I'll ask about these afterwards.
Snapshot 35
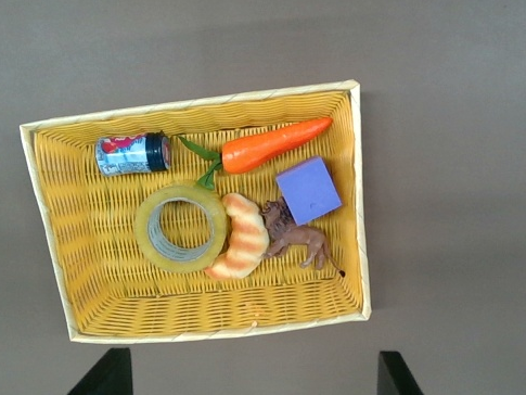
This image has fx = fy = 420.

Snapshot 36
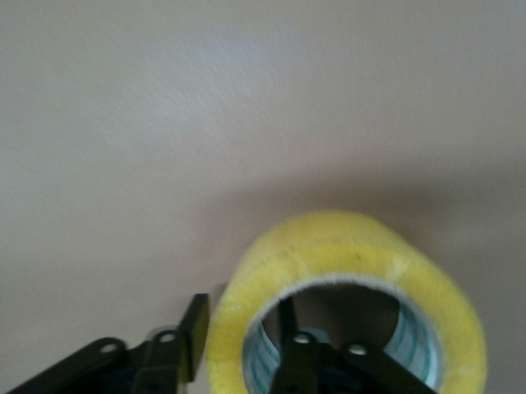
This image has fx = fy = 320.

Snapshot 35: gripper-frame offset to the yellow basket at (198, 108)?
Left: 3.4 inches; up: 5.3 inches; forward: 13.0 inches
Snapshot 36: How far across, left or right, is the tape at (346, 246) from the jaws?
Right: 1.6 inches
